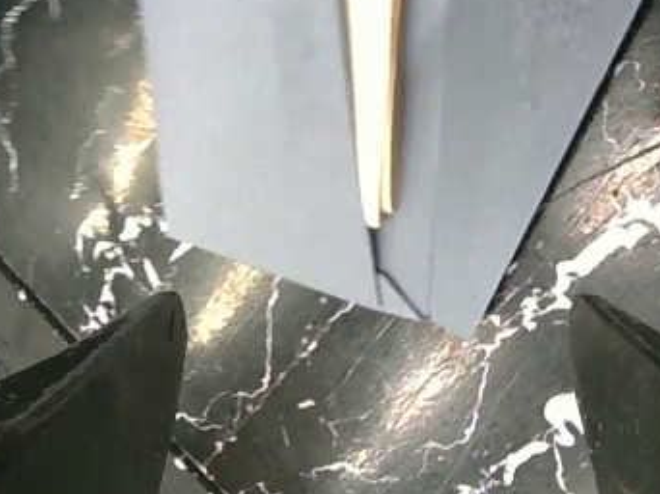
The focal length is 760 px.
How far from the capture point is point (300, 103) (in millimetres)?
227

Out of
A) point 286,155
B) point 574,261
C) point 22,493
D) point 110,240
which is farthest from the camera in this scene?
point 110,240

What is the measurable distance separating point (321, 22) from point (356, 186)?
0.049m

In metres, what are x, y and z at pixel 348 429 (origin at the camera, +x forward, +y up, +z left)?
(0.289, -0.069, -0.007)

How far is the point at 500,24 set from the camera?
17.5cm

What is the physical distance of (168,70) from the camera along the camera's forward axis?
0.841ft

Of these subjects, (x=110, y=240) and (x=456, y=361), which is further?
(x=110, y=240)

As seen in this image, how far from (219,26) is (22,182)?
0.154 meters

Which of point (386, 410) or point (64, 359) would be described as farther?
point (386, 410)

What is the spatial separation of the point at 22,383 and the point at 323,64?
13.7cm

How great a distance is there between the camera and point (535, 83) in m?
0.172

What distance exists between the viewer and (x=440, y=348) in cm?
24.6

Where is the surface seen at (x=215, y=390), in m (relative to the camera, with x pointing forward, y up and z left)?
(0.326, -0.060, 0.048)

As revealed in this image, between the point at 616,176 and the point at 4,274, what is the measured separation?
1.007 feet

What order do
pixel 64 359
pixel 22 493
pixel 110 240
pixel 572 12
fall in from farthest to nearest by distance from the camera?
1. pixel 110 240
2. pixel 572 12
3. pixel 64 359
4. pixel 22 493

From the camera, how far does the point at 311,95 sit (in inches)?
8.75

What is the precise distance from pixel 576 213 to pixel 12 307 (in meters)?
0.300

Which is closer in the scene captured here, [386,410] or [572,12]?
[572,12]

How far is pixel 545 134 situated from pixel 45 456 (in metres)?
0.129

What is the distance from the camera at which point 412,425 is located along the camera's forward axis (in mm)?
269

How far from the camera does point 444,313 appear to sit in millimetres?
233

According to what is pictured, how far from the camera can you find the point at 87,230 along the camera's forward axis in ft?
1.080

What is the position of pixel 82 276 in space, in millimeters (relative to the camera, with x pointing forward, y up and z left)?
(348, -13, 111)
